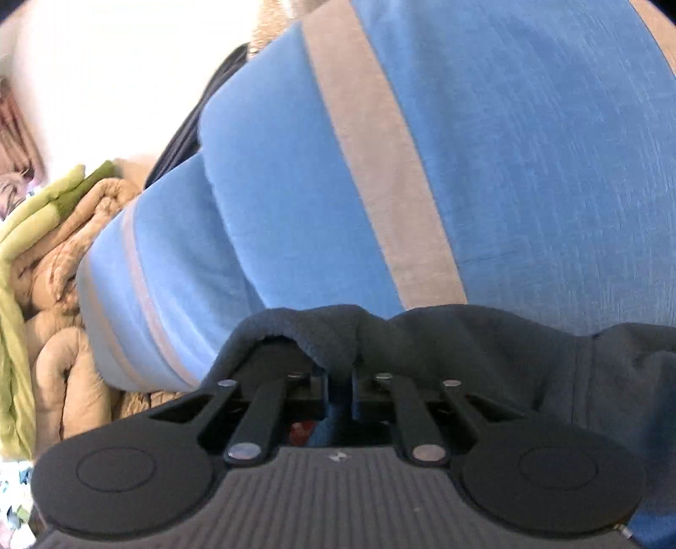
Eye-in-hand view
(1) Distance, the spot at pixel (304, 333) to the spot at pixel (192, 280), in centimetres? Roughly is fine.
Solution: Looks like 33 cm.
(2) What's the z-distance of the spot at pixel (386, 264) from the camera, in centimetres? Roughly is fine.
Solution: Somewhere near 22 cm.
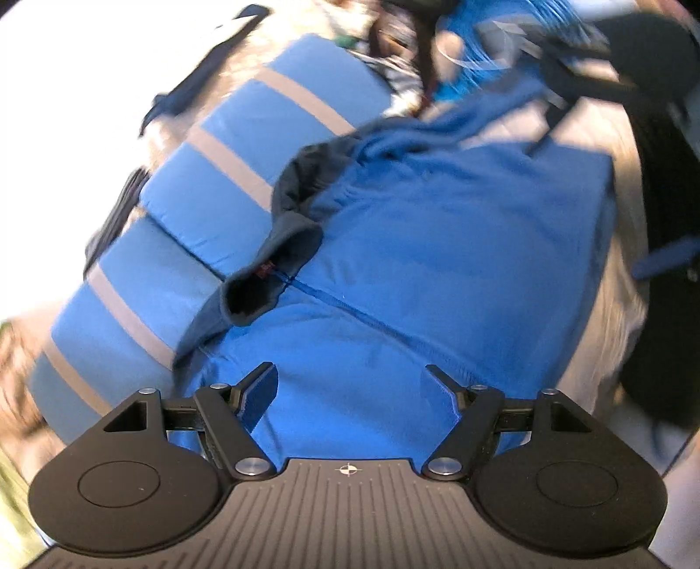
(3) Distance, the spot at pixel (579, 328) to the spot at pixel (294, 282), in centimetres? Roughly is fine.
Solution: Looks like 42 cm.
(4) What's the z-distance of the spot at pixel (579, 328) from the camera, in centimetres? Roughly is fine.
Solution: Somewhere near 21 cm.
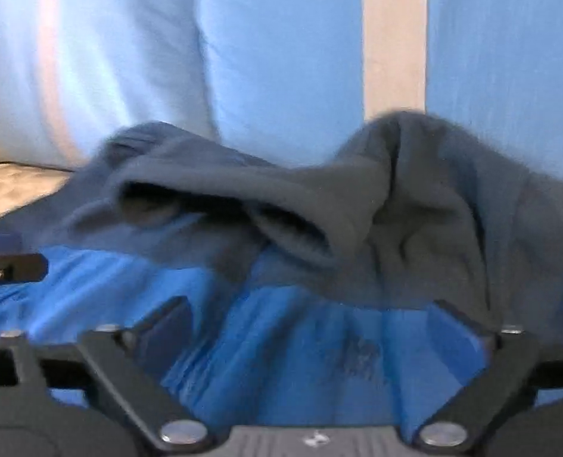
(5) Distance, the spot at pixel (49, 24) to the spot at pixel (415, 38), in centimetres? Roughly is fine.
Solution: Looks like 42 cm.
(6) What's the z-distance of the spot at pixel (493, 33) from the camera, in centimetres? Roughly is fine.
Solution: Somewhere near 24 cm.
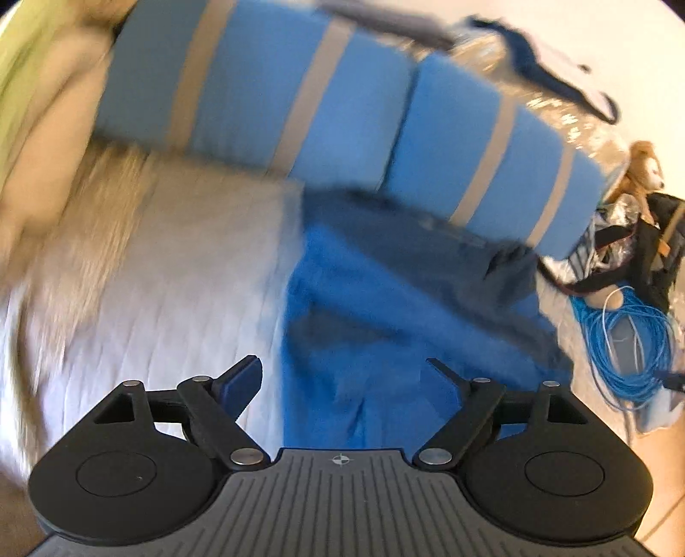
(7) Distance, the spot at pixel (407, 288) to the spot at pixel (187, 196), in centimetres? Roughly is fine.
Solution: Looks like 37 cm.
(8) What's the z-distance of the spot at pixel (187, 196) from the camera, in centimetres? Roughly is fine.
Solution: Somewhere near 46 cm.
